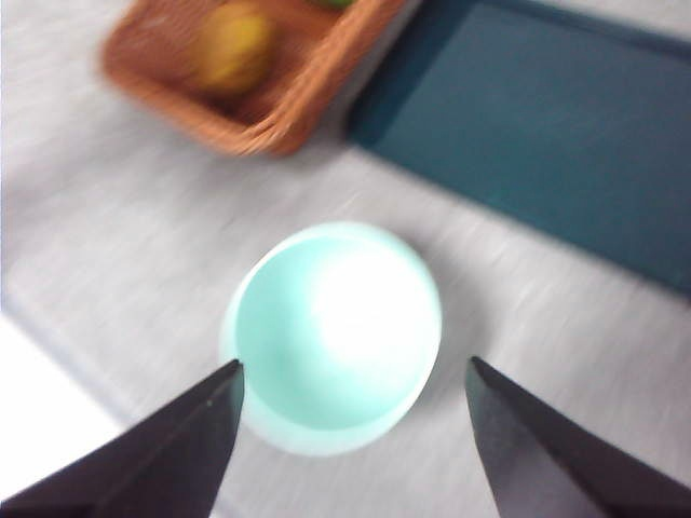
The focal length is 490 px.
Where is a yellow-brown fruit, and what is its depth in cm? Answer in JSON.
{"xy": [229, 49], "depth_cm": 35.6}
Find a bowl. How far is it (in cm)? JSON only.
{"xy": [332, 336], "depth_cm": 31.8}
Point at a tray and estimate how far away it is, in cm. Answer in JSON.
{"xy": [540, 120], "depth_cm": 32.2}
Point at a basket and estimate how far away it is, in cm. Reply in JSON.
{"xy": [283, 117], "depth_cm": 31.0}
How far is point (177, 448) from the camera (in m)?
0.086
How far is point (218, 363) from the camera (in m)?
0.333
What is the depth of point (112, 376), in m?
0.352
